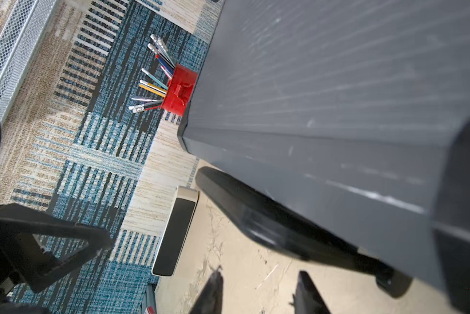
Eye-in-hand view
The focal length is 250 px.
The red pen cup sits 416 millimetres from the gripper's fingertips.
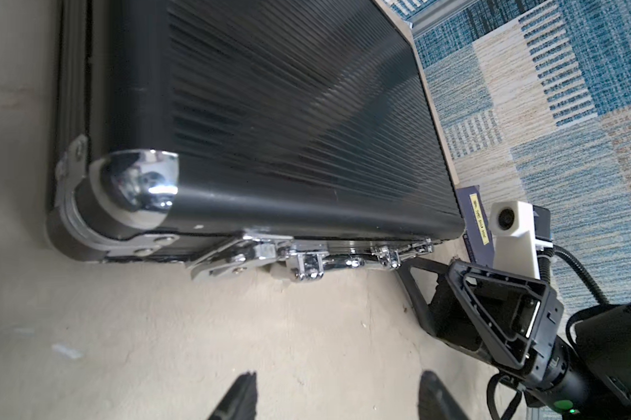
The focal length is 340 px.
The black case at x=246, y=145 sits 81 millimetres from the gripper's fingertips.
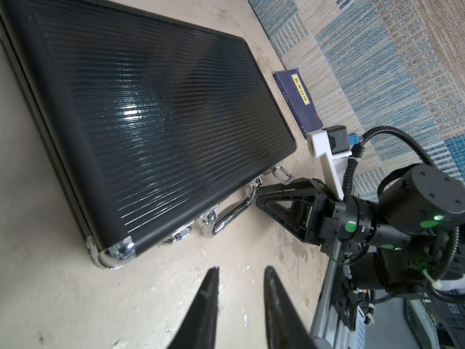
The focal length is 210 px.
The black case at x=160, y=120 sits 144 millimetres from the gripper's fingertips.
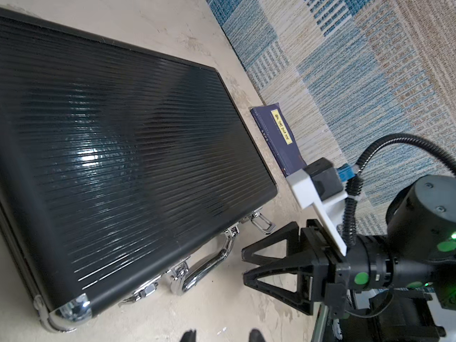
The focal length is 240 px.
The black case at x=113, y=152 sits 152 millimetres from the gripper's fingertips.
